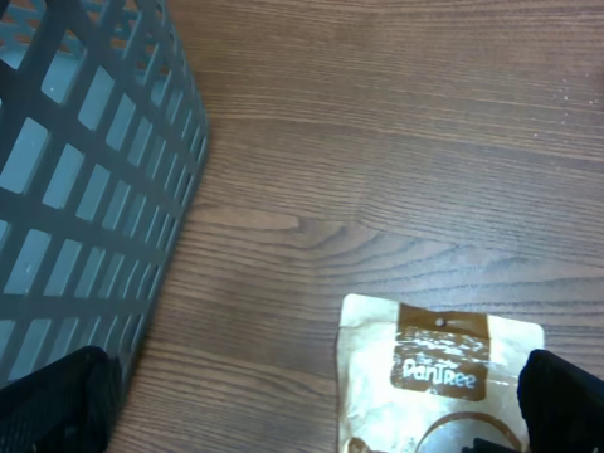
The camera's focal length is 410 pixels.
From this vantage point, how far off is the spot at pixel (x=491, y=258)?
[A] 33 centimeters
[B] 49 centimeters
[A] 33 centimeters

Any idea how far the spot at pixel (x=88, y=378) is from the spot at pixel (x=301, y=100)?
[A] 20 centimeters
[B] 33 centimeters
[B] 33 centimeters

I need to know which is nearer the camera, the spot at pixel (x=88, y=378) or the spot at pixel (x=420, y=166).
[A] the spot at pixel (x=88, y=378)
[B] the spot at pixel (x=420, y=166)
[A] the spot at pixel (x=88, y=378)

What distance is the spot at pixel (x=522, y=201) from the camera at?
[A] 34 centimeters
[B] 8 centimeters
[C] 16 centimeters
[A] 34 centimeters

